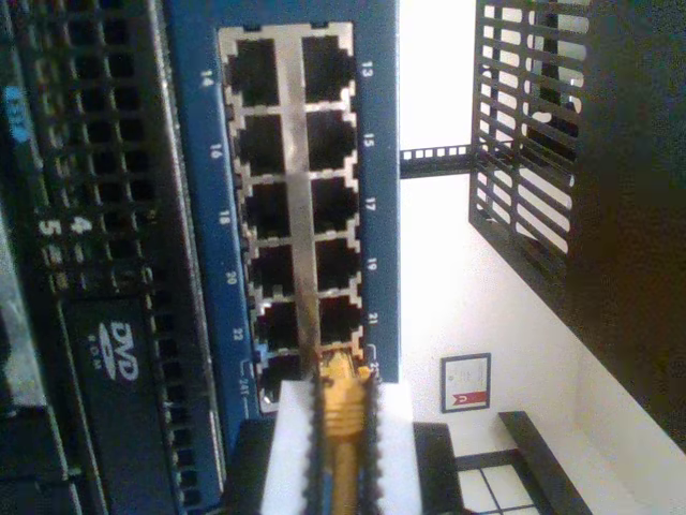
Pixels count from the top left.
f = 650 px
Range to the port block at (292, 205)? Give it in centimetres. The port block at (292, 205) sits about 13.8 cm away.
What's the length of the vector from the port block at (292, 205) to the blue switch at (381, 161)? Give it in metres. Around 0.021 m.
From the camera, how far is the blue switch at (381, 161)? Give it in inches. I'd say 5.5 in.
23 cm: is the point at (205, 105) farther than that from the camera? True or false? false
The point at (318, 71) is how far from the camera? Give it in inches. It's about 5.1 in away.
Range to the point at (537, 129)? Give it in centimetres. Looks like 42.8 cm.
